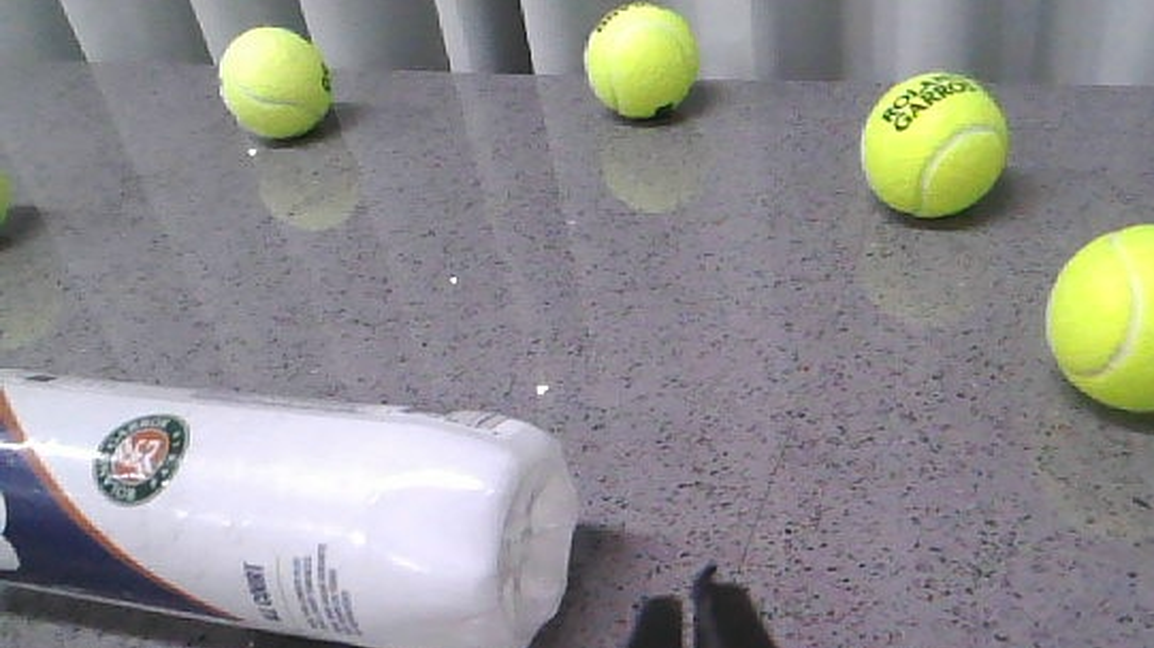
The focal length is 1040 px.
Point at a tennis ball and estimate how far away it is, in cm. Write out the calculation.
Location: (1148, 305)
Opposite edges: (1149, 224), (1149, 410)
Span in the image = 410 - 224 = 186 px
Real span ≈ 6.4 cm
Distance from the camera = focal length · real span / span in the image = 1040 · 6.4 / 186 = 35.8 cm
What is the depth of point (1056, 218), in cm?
49.4
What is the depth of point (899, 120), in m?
0.477
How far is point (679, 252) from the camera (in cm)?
50.5
